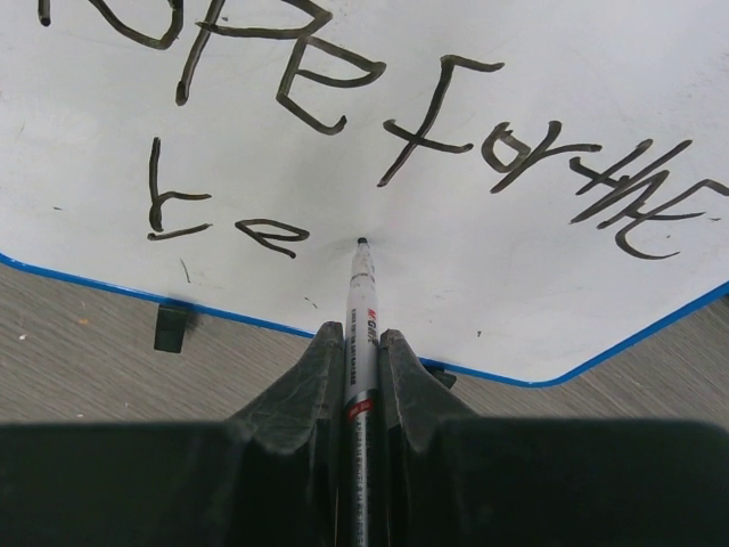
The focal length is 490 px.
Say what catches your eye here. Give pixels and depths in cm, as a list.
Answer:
- marker (361, 299): 15.3 cm

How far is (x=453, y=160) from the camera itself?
6.05 inches

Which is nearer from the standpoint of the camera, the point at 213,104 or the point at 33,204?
the point at 213,104

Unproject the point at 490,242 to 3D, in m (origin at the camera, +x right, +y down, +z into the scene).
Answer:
(0.047, -0.012, 0.185)

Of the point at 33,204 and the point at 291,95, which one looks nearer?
the point at 291,95

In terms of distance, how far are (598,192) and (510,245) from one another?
38mm

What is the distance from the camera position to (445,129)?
0.475 ft

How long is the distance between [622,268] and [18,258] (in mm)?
259

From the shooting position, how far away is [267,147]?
0.519 ft

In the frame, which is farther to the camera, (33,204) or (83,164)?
(33,204)

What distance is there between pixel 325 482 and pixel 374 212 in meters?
0.114

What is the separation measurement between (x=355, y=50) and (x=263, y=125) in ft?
0.128

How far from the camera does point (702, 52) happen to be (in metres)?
0.118

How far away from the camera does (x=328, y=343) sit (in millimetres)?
127

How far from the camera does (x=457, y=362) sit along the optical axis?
10.67 inches

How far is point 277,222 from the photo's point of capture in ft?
0.619

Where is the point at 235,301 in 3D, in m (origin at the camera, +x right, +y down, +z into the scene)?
(-0.063, 0.014, 0.240)

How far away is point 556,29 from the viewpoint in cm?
11.7
